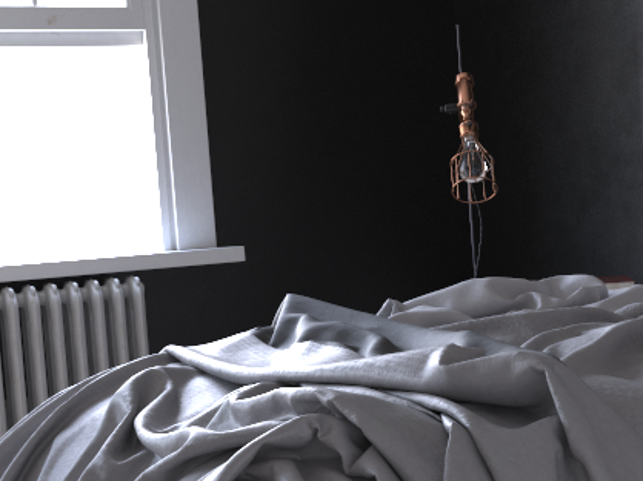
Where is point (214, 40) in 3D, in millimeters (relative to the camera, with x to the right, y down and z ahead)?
(-489, -924, 6403)

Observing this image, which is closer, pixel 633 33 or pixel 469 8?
pixel 633 33

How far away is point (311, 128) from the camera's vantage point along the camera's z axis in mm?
6587

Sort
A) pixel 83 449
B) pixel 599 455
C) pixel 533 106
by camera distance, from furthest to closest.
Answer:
pixel 533 106 > pixel 83 449 > pixel 599 455

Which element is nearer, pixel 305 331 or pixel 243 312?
pixel 305 331

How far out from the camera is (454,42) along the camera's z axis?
690 cm

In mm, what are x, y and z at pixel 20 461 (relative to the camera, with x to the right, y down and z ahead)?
(-710, 527, 3297)

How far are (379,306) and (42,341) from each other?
1756 millimetres

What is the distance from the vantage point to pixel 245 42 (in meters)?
6.46

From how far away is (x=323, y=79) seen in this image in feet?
21.7

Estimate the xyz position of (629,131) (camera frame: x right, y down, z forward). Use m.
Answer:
(1.28, -0.46, 5.61)

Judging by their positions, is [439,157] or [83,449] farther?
[439,157]

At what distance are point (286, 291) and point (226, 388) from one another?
343 centimetres

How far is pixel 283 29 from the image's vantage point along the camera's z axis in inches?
257

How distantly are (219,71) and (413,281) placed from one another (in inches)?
55.5

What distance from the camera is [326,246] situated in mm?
6613

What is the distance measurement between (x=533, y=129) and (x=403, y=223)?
0.86m

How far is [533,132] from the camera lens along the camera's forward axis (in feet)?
20.7

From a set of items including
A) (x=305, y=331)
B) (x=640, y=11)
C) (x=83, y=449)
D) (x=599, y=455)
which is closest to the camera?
(x=599, y=455)

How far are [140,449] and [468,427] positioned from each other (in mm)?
908

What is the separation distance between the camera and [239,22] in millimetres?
6452

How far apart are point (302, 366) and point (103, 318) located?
10.4ft

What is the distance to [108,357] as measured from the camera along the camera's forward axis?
6.00 meters
